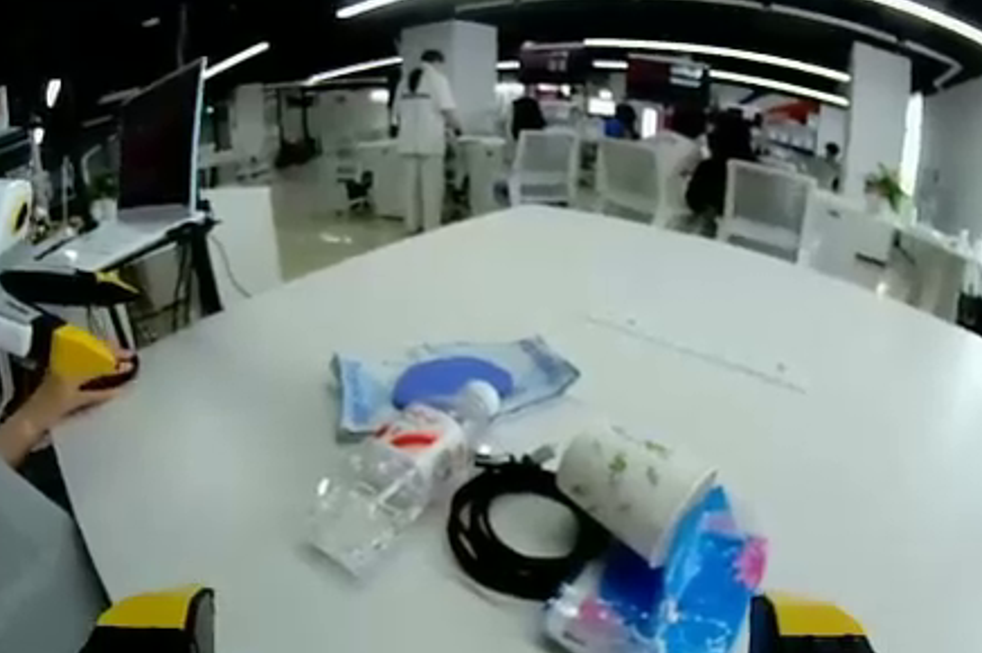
In the real world, how wide is the paper cup at [636, 482]? Use centimeters.
5.5
